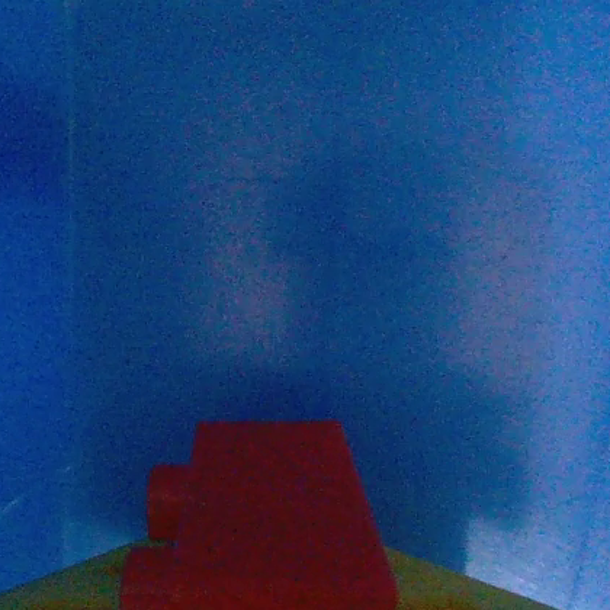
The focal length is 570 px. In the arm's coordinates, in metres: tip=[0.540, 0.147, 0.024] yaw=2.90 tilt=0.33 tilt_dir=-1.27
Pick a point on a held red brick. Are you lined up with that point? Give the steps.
Held red brick: at (266, 552)
Spot straight below the gripper: (262, 519)
Gap right in the picture ~ 0.008 m
Gap up in the picture ~ 0.021 m (measured in the arm's xy plane; from this camera angle, the point appears below the landing spot)
Picture right, in the arm's axes = (cos(yaw), sin(yaw)) = (cos(2.90), sin(2.90)) = (-0.971, 0.239)
Picture up, in the arm's axes = (-sin(yaw), cos(yaw)) = (-0.239, -0.971)
Move = gap right * picture right + gap up * picture up = 0.008 * (-0.971, 0.239) + 0.021 * (-0.239, -0.971) = (-0.013, -0.018) m
Target = tip + move = (0.540, 0.147) + (-0.013, -0.018) = (0.527, 0.129) m
Length of the move = sqrt((-0.013)**2 + (-0.018)**2) = 0.022 m
Lined up (within 0.02 m)? 0.022 >= 0.02, so no
